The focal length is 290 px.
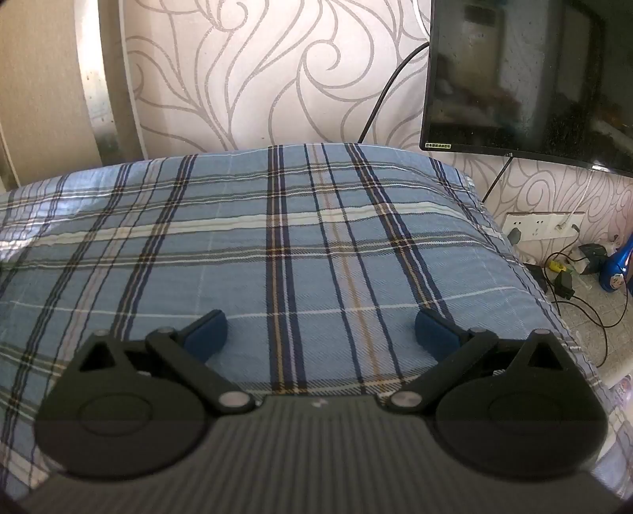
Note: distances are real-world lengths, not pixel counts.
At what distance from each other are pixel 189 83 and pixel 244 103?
98 millimetres

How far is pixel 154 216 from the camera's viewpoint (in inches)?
9.33

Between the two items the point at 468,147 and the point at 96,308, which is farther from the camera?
the point at 468,147

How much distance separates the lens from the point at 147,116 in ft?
1.290

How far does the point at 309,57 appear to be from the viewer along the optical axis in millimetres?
371

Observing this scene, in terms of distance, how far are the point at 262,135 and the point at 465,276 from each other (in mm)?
381

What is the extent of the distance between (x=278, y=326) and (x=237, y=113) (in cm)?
37.9

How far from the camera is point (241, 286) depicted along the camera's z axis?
175 millimetres

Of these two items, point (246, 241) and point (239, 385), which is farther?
point (246, 241)

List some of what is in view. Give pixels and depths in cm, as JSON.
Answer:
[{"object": "dark monitor", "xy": [530, 75], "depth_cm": 30.9}]

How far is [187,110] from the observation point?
40.1cm

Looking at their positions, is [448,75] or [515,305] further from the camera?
[448,75]

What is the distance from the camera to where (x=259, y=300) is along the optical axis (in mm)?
167

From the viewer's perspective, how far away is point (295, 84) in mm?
397

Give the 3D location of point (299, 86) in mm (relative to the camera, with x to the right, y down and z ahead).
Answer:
(-33, -237, 399)

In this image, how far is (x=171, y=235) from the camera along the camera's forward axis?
0.216m

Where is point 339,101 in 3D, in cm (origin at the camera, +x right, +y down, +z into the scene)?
(2.9, -22.1, 41.8)

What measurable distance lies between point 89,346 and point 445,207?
25.8cm
